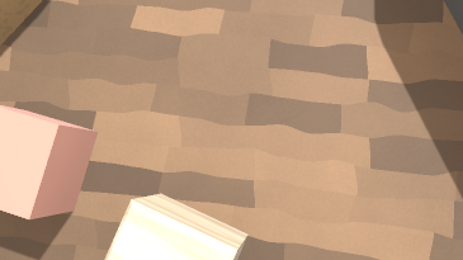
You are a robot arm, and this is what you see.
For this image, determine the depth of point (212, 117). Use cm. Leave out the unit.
16.4
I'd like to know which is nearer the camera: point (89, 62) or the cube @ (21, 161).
cube @ (21, 161)
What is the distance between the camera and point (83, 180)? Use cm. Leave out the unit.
16.8
